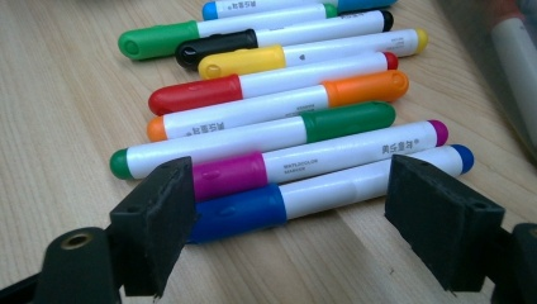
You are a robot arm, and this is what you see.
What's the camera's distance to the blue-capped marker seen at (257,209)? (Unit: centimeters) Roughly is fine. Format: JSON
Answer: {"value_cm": 11}
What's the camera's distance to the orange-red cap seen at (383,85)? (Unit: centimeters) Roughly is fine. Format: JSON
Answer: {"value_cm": 14}
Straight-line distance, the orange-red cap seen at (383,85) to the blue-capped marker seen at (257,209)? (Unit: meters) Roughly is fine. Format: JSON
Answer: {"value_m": 0.09}
